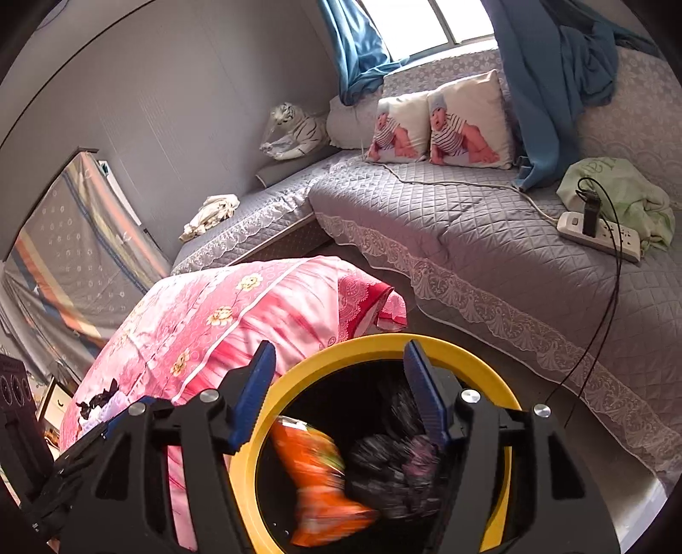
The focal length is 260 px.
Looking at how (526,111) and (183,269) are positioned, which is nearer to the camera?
(526,111)

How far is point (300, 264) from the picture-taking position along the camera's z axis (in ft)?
1.45

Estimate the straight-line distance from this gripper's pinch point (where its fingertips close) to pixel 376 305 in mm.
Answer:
318

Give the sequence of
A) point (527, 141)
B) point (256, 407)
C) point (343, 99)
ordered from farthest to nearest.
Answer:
point (343, 99), point (527, 141), point (256, 407)

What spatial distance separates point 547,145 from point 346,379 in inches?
32.45

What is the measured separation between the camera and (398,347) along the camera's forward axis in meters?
0.25

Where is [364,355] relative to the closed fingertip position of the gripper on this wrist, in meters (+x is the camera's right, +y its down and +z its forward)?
(0.023, 0.045, 0.134)

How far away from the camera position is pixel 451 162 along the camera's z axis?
0.88m

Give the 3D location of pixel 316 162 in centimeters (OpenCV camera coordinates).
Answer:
(-19.8, -94.0, 200.6)

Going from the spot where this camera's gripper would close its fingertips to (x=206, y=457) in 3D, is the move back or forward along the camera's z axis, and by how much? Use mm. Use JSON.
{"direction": "back", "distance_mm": 78}

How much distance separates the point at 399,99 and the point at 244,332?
4.238 ft

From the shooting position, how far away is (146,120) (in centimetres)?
148.3

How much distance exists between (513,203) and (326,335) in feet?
1.75

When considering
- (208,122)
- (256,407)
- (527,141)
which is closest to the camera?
(256,407)

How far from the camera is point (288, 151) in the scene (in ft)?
6.37

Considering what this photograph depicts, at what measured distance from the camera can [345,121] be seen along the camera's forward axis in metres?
1.74

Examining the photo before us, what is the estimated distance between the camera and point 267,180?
1.93 meters

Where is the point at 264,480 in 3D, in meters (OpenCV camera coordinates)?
(-0.078, 0.210, 0.201)

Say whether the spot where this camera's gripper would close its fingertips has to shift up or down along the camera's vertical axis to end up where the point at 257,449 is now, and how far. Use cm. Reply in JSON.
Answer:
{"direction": "down", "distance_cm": 14.3}

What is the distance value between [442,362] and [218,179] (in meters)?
2.32

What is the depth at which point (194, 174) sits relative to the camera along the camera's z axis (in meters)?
1.89

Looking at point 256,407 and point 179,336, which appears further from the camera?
point 179,336

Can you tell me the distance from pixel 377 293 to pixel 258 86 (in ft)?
7.73

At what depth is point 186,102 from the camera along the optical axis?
159.6 cm

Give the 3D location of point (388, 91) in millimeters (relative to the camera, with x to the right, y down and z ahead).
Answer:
(282, -1112, 1266)

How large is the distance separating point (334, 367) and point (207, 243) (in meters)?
1.35

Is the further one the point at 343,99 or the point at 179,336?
the point at 343,99
